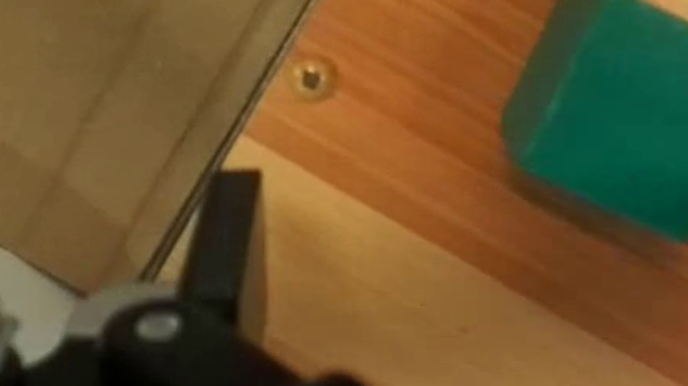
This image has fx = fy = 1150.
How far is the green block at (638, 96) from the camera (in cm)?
17.6
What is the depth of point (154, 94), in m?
0.292
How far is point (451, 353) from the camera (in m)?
0.204
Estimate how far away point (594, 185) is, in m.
0.175
